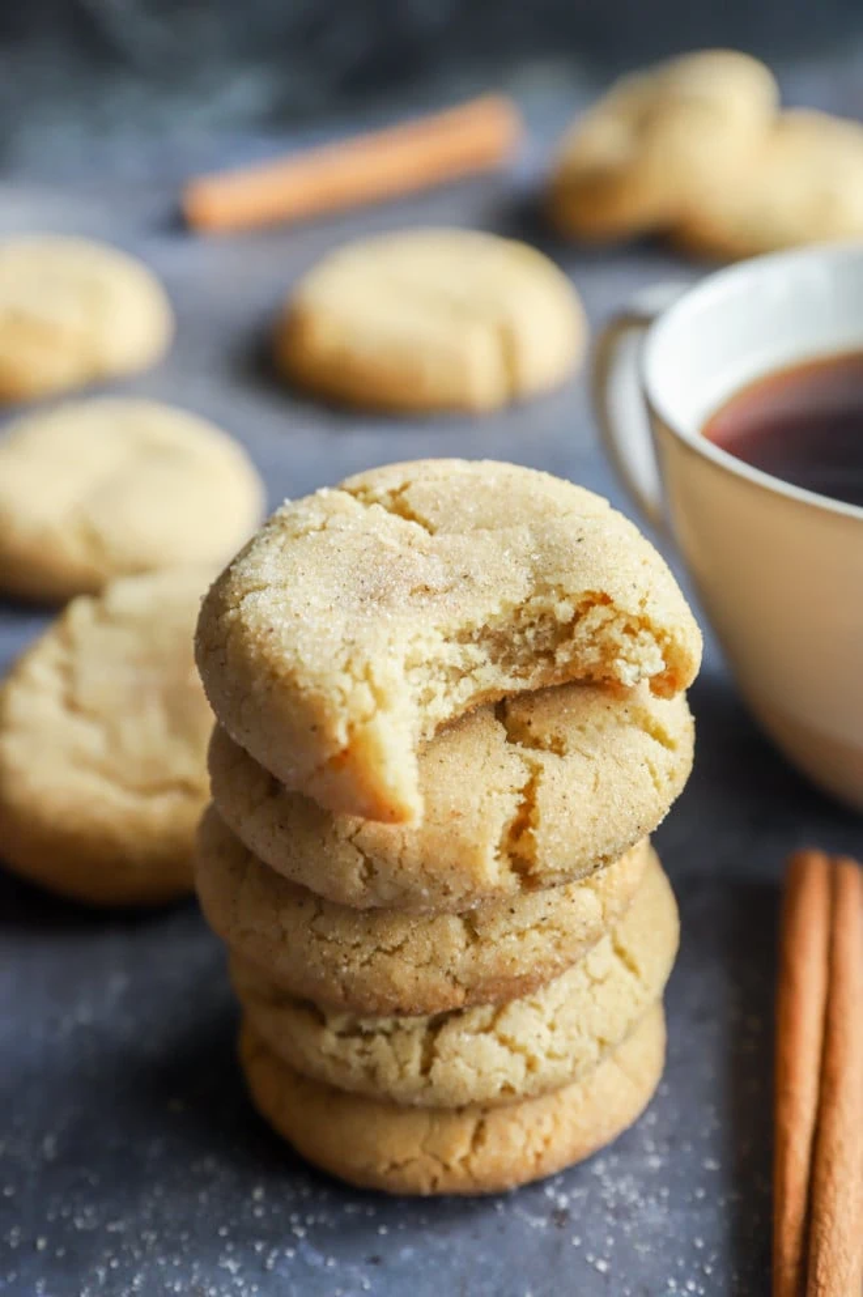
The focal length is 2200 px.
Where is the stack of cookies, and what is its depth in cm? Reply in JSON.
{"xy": [443, 821], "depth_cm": 26.9}
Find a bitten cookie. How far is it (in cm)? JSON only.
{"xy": [428, 621], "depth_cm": 26.7}
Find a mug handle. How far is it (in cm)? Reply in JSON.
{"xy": [628, 398], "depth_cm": 38.7}
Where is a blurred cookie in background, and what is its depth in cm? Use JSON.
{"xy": [432, 323], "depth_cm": 50.1}
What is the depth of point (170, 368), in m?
0.515
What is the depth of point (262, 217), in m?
0.590
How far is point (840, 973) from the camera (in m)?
0.321
